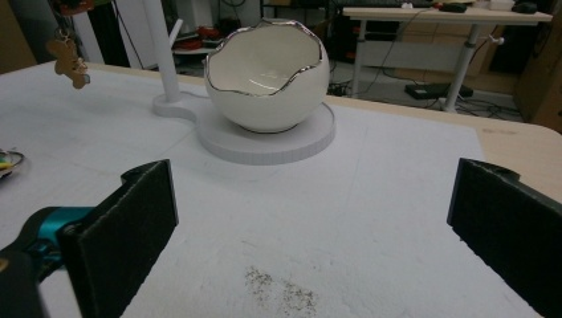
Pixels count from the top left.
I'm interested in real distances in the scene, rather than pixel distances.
What's the as-the-crow-flies distance from the spot at pixel (115,93) to the spot at pixel (420,199)? Answer: 0.462 meters
Does the spot at pixel (491,93) lie beyond 1 meter of the camera? Answer: yes
Which lies at the greater depth: the spot at pixel (374,216) or the spot at pixel (21,52)? Answer: the spot at pixel (21,52)
Give me the direct distance from the spot at pixel (21,52) to the spot at pixel (336,106). Answer: 1.710 meters
Camera distance of the spot at pixel (444,121)? Answer: 0.395 meters
What is the depth value of the spot at pixel (115,93)? Answer: 0.460 meters
From the camera's point of view, is the spot at pixel (420,199) or the spot at pixel (336,106) farther away? Answer: the spot at pixel (336,106)
